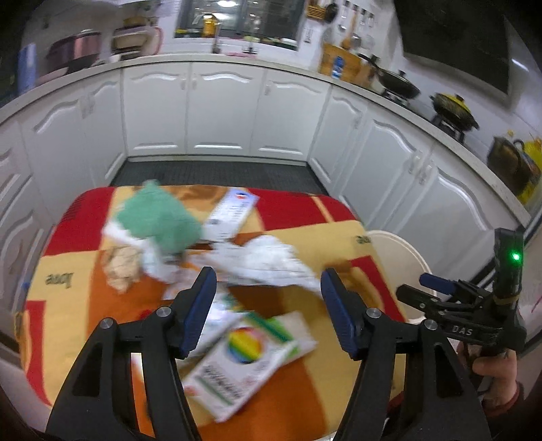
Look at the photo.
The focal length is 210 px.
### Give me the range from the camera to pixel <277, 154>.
1506 millimeters

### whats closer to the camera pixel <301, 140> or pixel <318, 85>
pixel <318, 85>

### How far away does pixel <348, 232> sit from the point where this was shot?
364 millimeters

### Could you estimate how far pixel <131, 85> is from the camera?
872 millimeters

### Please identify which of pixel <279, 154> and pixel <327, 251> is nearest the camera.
pixel <327, 251>

